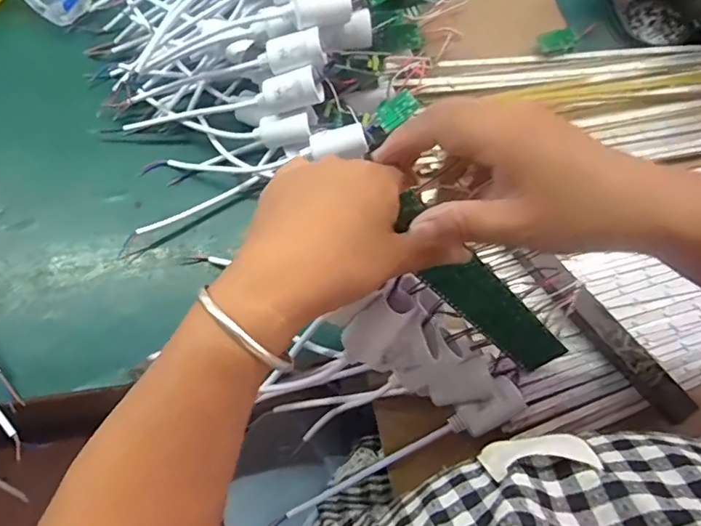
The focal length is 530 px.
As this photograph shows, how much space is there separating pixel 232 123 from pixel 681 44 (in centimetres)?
40.5

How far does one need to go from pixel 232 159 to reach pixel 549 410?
32.4 cm

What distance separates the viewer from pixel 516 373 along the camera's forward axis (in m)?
0.397

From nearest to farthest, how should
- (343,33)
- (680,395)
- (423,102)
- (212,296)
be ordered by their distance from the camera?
(212,296)
(680,395)
(343,33)
(423,102)

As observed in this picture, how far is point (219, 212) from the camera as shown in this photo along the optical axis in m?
0.454

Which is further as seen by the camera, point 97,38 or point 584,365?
point 97,38

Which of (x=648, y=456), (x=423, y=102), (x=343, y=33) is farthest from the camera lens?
(x=423, y=102)

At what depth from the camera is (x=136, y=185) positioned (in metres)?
0.463

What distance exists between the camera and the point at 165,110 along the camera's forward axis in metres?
0.467

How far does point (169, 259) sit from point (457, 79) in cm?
30.3

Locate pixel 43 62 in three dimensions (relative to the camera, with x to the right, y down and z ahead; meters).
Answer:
(-0.304, -0.198, 0.508)

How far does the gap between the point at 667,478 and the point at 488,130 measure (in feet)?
0.607

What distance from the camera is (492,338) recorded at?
1.201 ft

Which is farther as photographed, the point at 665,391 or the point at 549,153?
the point at 665,391

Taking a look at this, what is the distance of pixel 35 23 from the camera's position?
523mm

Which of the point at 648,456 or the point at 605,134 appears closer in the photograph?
the point at 648,456

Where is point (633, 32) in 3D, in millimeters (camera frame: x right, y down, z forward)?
(265, -217, 508)

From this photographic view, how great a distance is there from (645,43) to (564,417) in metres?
0.355

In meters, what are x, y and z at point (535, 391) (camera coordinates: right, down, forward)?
(0.137, 0.095, 0.398)

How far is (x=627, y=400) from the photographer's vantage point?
0.394 metres

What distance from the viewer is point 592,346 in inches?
16.05

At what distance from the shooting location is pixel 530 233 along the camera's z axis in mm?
250

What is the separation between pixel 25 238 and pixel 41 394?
0.138m
